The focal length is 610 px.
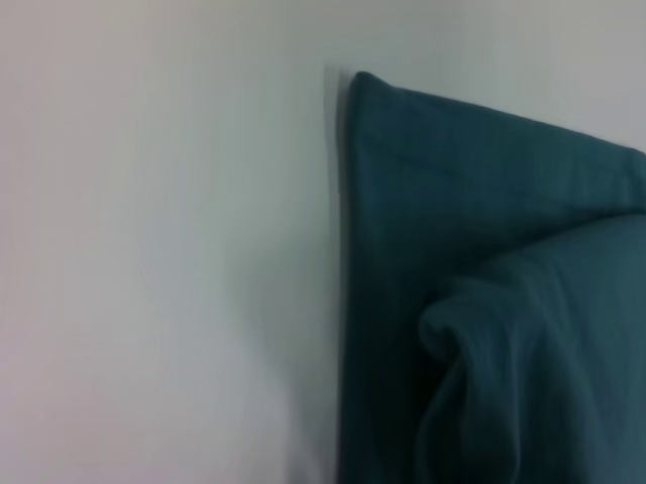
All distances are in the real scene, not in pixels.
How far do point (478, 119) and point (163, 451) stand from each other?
164 millimetres

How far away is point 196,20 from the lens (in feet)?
0.563

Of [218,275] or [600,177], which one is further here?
[600,177]

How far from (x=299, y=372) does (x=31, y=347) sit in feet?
0.247

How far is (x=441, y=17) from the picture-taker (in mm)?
229

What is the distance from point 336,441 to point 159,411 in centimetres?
5.9

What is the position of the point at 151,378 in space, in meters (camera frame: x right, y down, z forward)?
(-0.042, 0.034, 0.158)

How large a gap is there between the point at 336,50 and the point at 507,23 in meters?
0.092

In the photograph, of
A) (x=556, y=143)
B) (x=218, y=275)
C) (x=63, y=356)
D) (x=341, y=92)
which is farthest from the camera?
(x=556, y=143)

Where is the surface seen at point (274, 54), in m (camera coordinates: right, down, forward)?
(-0.013, -0.058, 0.186)

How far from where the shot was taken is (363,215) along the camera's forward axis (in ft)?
0.658

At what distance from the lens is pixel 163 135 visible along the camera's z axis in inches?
6.45

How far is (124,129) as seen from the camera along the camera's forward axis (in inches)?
6.22

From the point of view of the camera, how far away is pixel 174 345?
162 mm

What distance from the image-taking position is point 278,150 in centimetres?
18.5

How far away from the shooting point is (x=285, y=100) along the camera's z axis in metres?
0.187

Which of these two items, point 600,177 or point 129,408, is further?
point 600,177

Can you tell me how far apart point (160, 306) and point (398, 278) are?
8.2 centimetres

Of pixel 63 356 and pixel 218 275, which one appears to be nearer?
pixel 63 356

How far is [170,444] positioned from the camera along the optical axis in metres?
0.160

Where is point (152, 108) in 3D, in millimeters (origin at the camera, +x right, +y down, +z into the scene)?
(-43, -36, 163)

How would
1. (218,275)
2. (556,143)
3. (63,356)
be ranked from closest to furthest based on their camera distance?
1. (63,356)
2. (218,275)
3. (556,143)
